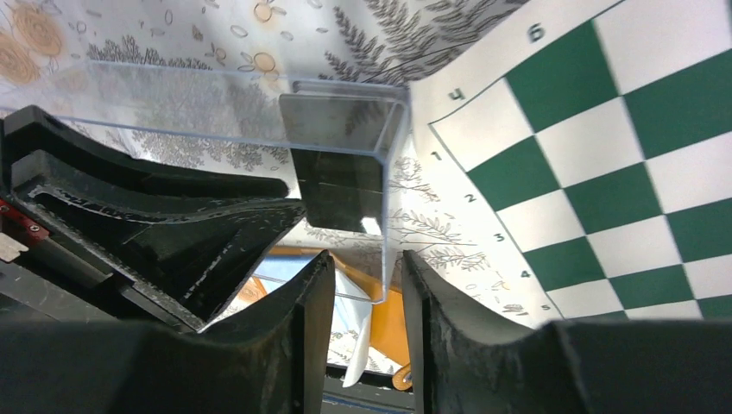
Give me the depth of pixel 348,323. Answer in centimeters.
The distance between the lens and pixel 348,323 is 32.4 centimeters.
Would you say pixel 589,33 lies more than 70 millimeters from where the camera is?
yes
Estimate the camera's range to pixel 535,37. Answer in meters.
The estimated depth of pixel 535,37 from the camera is 0.151 meters.
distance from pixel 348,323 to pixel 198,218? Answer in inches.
The distance separating pixel 348,323 and pixel 198,218 is roughly 7.8 inches.
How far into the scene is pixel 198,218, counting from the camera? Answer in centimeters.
The depth of pixel 198,218 is 15.8 centimeters.
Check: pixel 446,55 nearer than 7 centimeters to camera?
no
